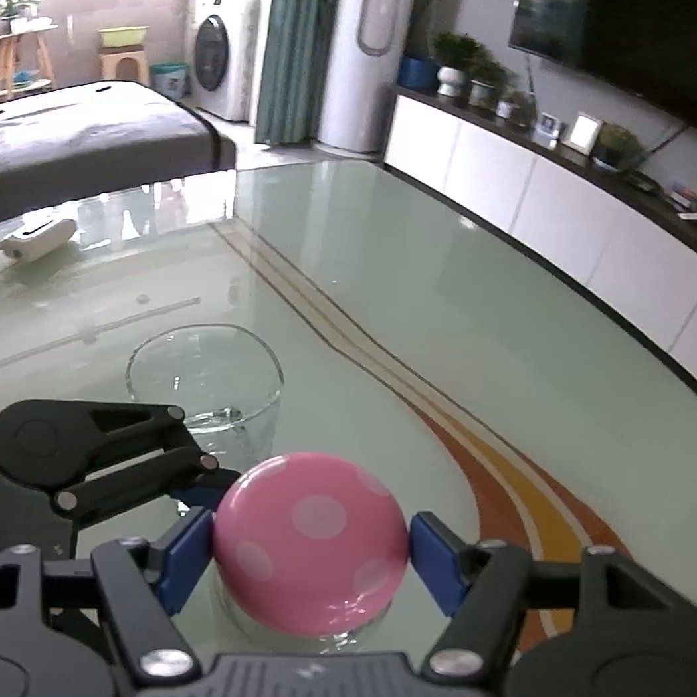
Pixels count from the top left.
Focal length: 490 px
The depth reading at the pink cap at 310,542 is 13.0 centimeters.
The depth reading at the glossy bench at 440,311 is 52.0 centimeters.
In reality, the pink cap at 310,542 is 5.5 centimeters wide.
